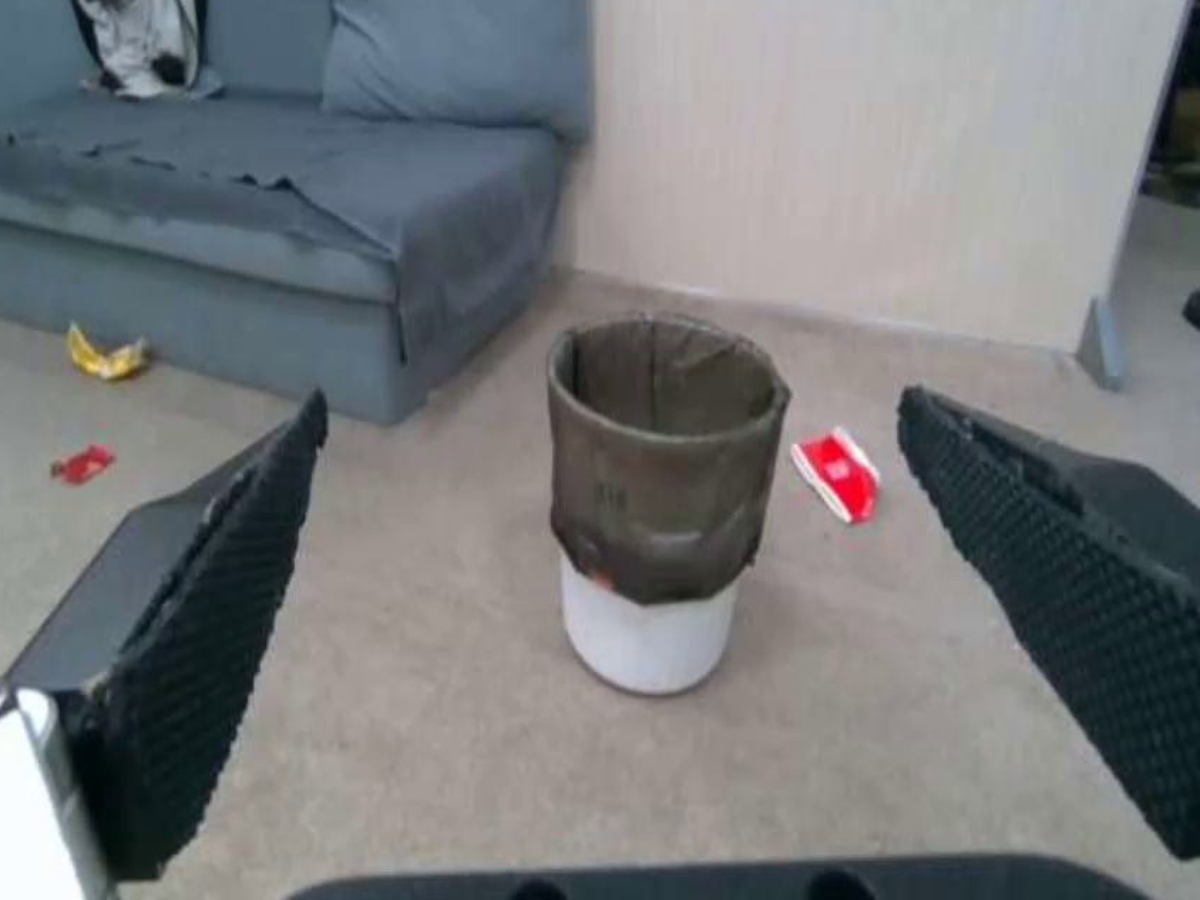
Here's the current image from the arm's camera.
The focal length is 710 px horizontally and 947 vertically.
- Can the hand, opened 10 centimeters, get around the trash bin at (659,501)?
a) Yes
b) No
- b) No
- How far away does the small red wrapper at (81,462) sit from the point where this was shot?
a) 109.2 centimeters
b) 406.5 centimeters
c) 210.7 centimeters
d) 56.6 centimeters
- a) 109.2 centimeters
- I'd like the distance from the camera to the red-and-white carton at (840,472).
a) 112.7 centimeters
b) 181.4 centimeters
c) 292.1 centimeters
d) 70.0 centimeters
- a) 112.7 centimeters
- How much distance lies between the small red wrapper at (81,462) and the yellow wrapper at (101,356), point to point?
a) 19.4 centimeters
b) 32.6 centimeters
c) 11.6 centimeters
- b) 32.6 centimeters
